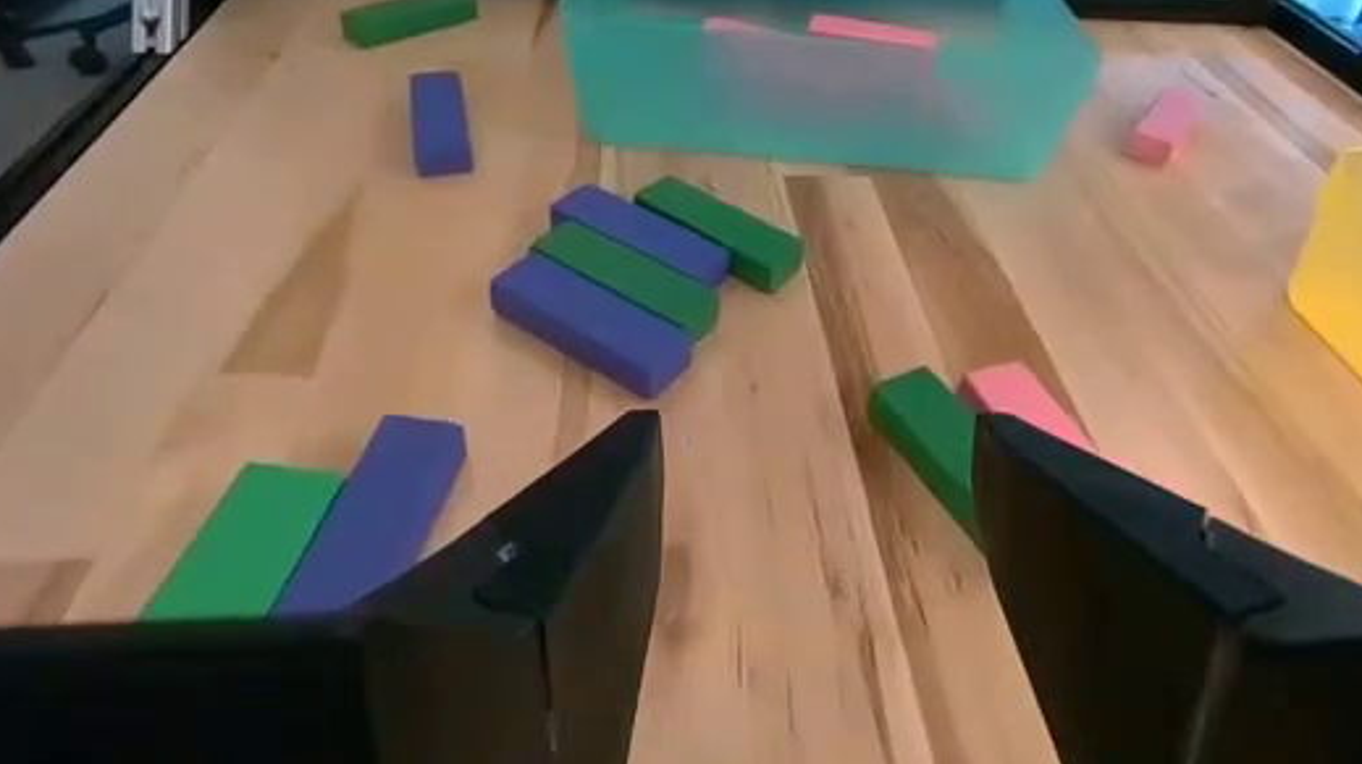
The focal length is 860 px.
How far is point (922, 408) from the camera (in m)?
0.284
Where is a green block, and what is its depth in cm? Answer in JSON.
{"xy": [232, 571], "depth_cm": 21.6}
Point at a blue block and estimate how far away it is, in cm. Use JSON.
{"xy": [589, 206], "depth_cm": 35.3}
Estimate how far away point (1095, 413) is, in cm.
31.1
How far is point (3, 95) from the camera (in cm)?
194.4
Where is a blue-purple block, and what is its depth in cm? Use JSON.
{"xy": [599, 329], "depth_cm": 30.0}
